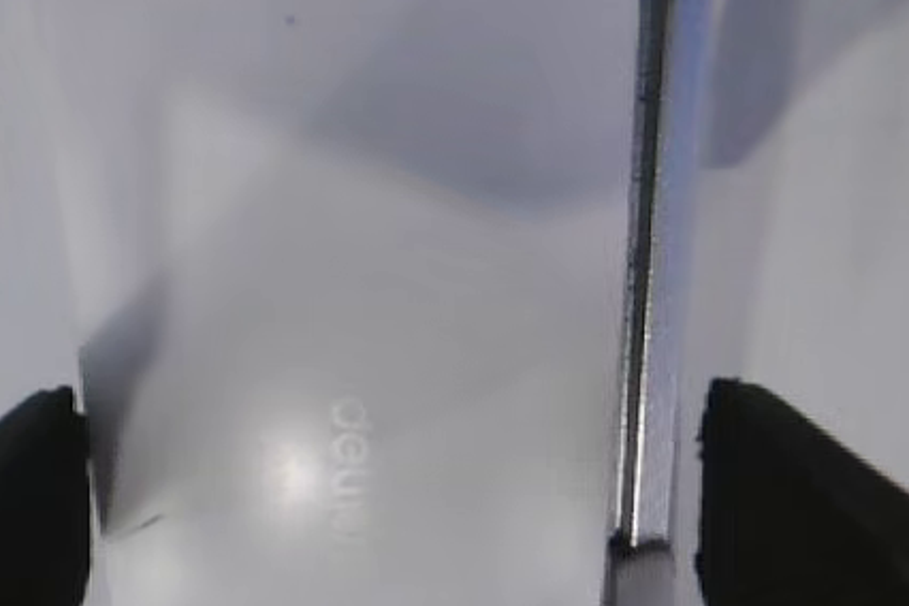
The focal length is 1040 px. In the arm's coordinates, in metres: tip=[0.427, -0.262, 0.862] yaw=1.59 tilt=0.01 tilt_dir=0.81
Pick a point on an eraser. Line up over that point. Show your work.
Eraser: pixel (333, 120)
Spot straight below the gripper: (392, 451)
Error right in the image ≈ -0.005 m
Error up in the image ≈ 0.039 m
Image right, in the arm's axes = (cos(yaw), sin(yaw)) = (cos(1.59), sin(1.59)) = (-0.019, 1.000)
Image up, in the arm's axes = (-sin(yaw), cos(yaw)) = (-1.000, -0.019)
Move = error right · image right + error up · image up = -0.005 · (-0.019, 1.000) + 0.039 · (-1.000, -0.019) = (-0.039, -0.006) m
Goal = tip + move = (0.427, -0.262) + (-0.039, -0.006) = (0.388, -0.268) m
Distance to move = √((-0.039)² + (-0.006)²) = 0.039 m
Lined up before moving (within 0.02 m)? 0.039 ≥ 0.02, so no
